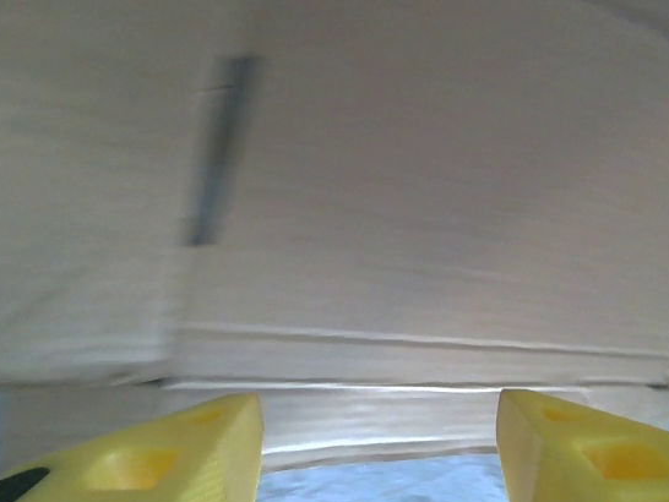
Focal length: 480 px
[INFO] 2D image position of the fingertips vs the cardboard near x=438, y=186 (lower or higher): lower
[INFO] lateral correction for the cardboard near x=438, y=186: right
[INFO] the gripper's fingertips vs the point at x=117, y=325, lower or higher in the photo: lower
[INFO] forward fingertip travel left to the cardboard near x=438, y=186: 102 millimeters
